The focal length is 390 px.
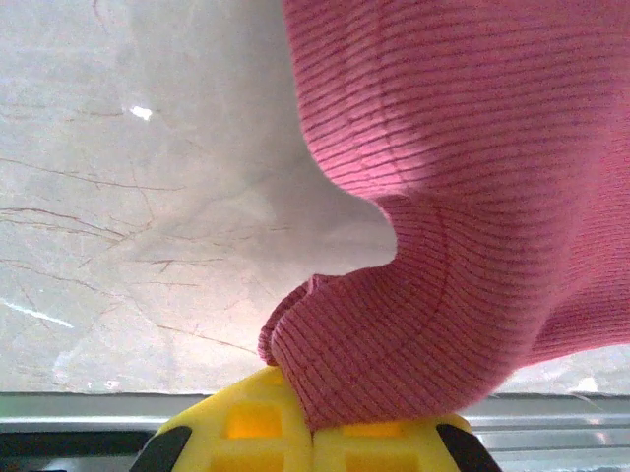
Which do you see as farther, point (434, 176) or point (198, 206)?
point (198, 206)

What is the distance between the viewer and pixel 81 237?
3.86 inches

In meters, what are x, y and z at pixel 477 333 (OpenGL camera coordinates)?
(0.030, -0.017, -0.067)

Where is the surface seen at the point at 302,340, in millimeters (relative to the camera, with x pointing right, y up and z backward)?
(-1, -21, -77)

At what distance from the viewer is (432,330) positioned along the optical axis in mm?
71

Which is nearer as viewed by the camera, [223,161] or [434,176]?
[434,176]

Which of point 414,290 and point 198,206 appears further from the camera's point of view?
point 198,206

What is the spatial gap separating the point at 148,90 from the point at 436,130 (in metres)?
0.057

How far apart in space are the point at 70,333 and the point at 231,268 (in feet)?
0.191

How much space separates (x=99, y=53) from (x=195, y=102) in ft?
0.062

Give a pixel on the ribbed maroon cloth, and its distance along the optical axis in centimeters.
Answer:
(472,217), 6.4 centimeters

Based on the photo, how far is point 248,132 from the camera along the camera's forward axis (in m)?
0.085

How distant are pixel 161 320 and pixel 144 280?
0.059 ft

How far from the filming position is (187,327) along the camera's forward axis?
12.6 centimetres

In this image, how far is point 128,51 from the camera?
2.84 inches

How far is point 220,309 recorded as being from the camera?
12.2 centimetres

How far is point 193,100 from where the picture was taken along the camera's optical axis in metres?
0.080

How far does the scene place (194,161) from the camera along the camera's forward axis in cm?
8.8
